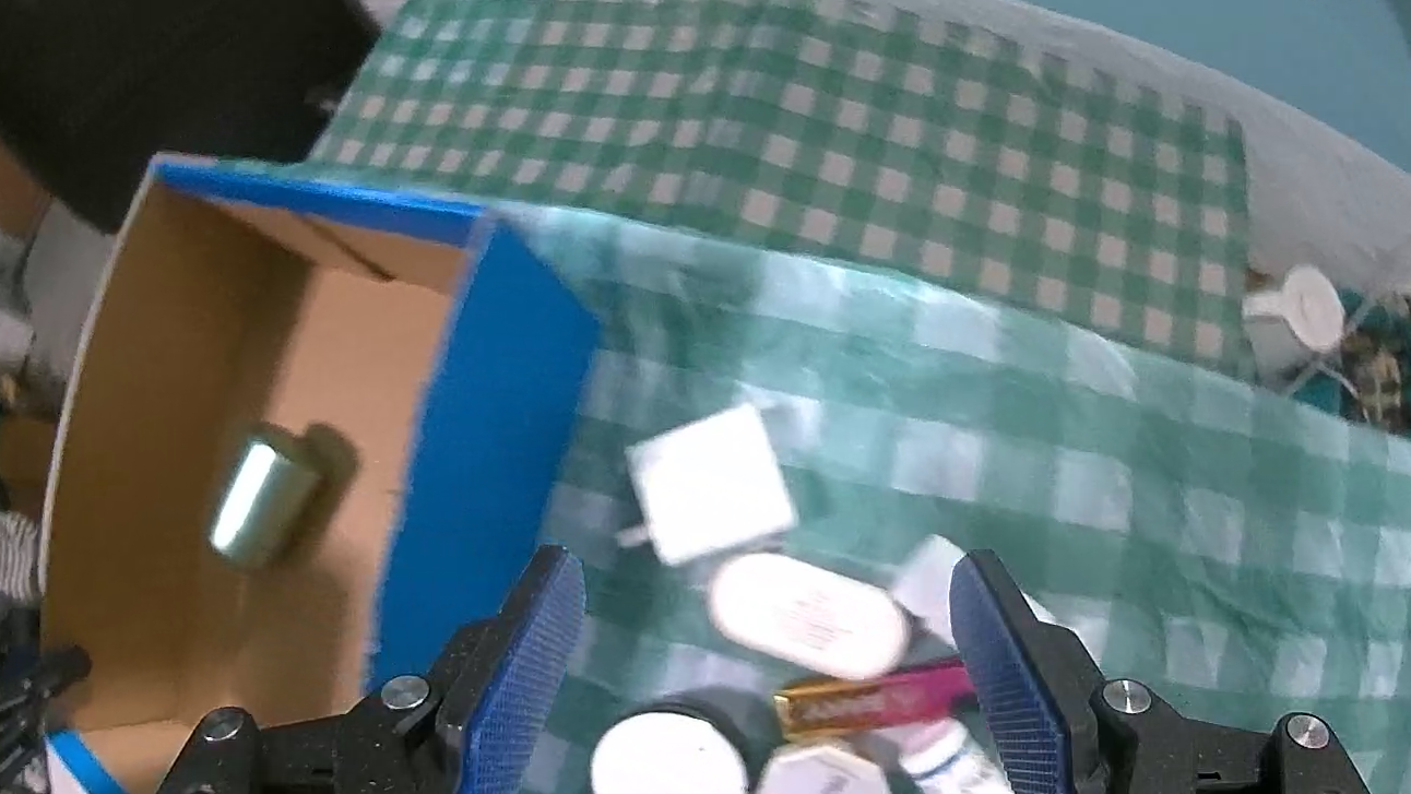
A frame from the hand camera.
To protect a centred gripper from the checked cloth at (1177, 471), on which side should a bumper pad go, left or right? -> Right
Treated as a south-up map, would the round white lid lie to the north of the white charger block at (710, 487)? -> Yes
